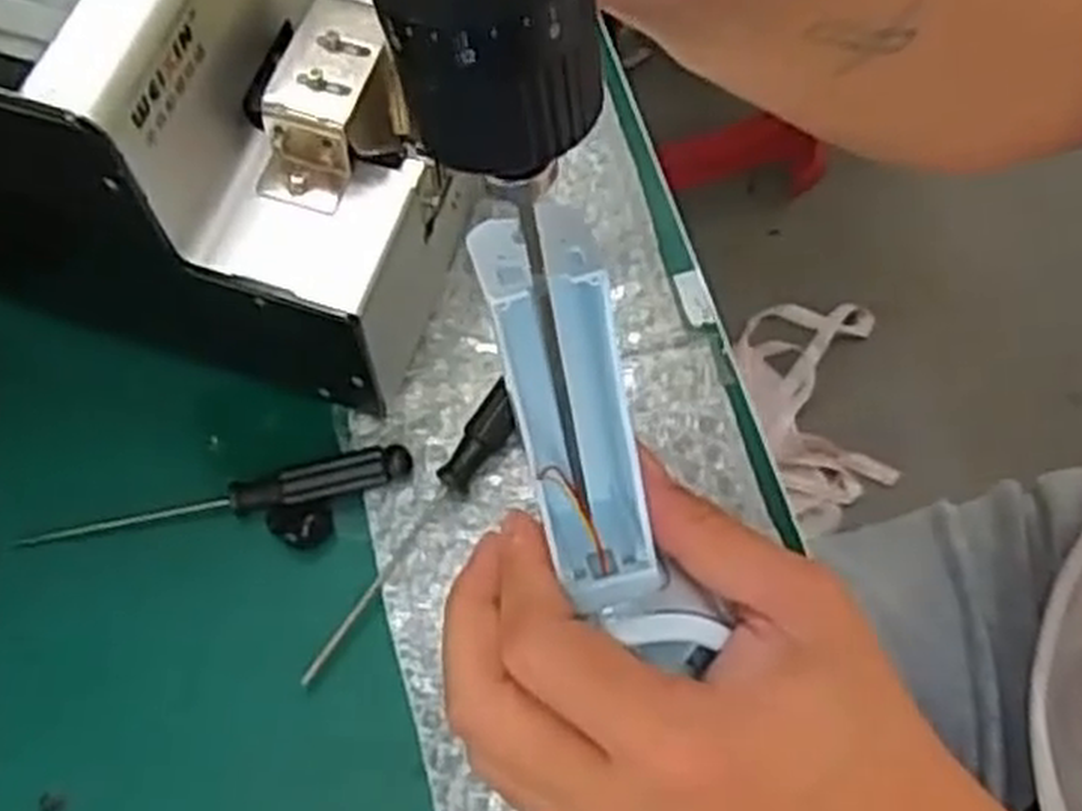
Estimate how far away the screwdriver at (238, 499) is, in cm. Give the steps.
Edges: (20, 547), (410, 451)
Real span across the view ~ 13.0 cm
Span in the image = sqrt((410 - 20)**2 + (547 - 451)**2) = 402 px
Focal length ~ 1100 px
Depth = focal length * real span / span in the image = 1100 * 13.0 / 402 = 35.6 cm
